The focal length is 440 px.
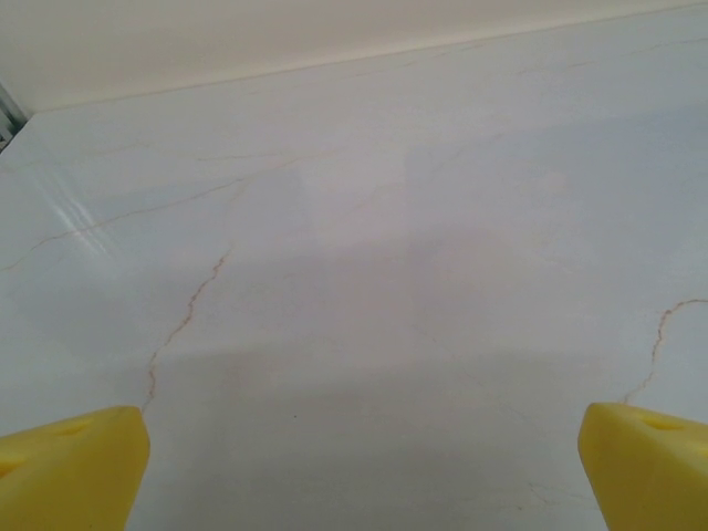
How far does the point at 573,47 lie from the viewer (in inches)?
14.00

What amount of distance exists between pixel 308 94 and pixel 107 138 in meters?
0.169

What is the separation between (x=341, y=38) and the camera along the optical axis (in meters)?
0.398

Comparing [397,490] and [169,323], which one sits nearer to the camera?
[397,490]

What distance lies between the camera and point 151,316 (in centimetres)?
21.8

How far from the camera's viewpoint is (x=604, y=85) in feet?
1.011

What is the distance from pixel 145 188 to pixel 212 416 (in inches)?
7.39

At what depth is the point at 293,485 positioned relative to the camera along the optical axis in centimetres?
15.4

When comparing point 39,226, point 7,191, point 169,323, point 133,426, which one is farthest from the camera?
point 7,191

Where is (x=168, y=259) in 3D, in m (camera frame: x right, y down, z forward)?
(-0.105, -0.003, 0.245)

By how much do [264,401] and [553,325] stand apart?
0.410ft

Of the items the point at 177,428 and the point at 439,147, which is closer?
the point at 177,428

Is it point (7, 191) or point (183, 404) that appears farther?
point (7, 191)

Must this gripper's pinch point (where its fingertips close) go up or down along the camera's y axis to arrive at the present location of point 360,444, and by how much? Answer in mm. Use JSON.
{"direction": "down", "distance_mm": 32}

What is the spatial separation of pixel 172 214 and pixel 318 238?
0.337 ft

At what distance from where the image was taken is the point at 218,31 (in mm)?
389

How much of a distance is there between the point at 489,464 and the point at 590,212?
0.143 metres

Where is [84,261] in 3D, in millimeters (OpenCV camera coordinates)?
(-159, -2, 254)

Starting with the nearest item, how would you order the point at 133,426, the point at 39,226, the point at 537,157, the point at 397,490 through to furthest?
the point at 133,426
the point at 397,490
the point at 537,157
the point at 39,226

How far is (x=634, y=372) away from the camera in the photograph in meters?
0.166

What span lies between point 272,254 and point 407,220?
0.076 metres

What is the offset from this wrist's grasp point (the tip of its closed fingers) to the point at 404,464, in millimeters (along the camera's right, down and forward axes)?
(16, 36, 61)

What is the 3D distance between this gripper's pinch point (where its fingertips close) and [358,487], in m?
0.072

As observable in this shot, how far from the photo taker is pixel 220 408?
0.584 ft

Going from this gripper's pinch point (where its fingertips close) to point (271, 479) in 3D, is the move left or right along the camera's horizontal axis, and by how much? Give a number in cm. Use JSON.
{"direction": "left", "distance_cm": 3.2}

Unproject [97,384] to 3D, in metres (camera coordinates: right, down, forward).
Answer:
(-0.116, 0.054, 0.194)

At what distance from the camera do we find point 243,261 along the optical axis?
235 mm
